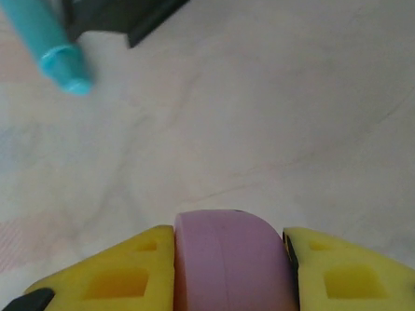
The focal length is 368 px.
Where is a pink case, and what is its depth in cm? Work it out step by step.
Position in the image: (233, 275)
Endpoints: (175, 271), (290, 271)
Size in pixels = 290 - 175 = 115 px
Real size ≈ 2.1 cm
Depth = focal length * real size / size in pixels = 368 * 2.1 / 115 = 6.7 cm
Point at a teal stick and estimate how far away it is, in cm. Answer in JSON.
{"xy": [27, 11], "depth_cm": 30.0}
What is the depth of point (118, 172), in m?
0.26
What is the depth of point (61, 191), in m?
0.34
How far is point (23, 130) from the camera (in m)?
0.41
